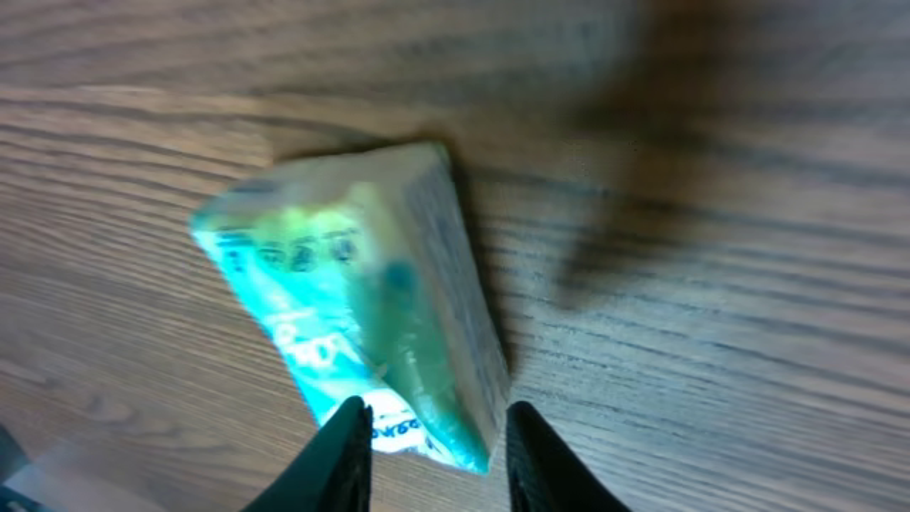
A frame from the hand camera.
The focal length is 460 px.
Work out where to send the fingers, relative to themselves, to reach the teal packet at 333,239. I need it in m. Roughly is fine. Answer: 0.02 m left, 0.04 m up and 0.00 m forward
